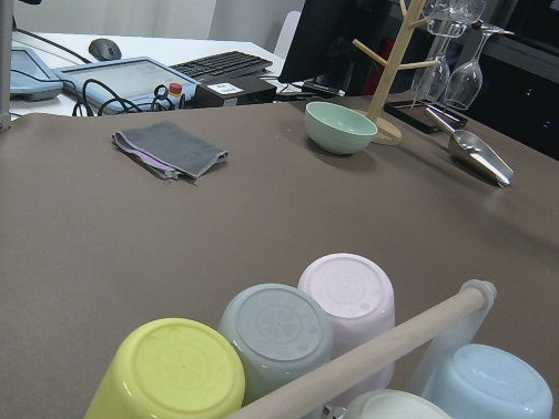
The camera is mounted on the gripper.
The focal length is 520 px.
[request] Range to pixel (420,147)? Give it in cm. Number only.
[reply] 108.9
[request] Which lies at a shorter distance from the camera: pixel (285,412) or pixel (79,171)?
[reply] pixel (285,412)
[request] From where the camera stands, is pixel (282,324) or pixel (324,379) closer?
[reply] pixel (324,379)
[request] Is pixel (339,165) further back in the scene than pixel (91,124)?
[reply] Yes.
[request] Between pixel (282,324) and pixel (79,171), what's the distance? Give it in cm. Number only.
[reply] 44.9
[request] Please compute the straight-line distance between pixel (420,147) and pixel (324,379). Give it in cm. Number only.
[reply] 93.8
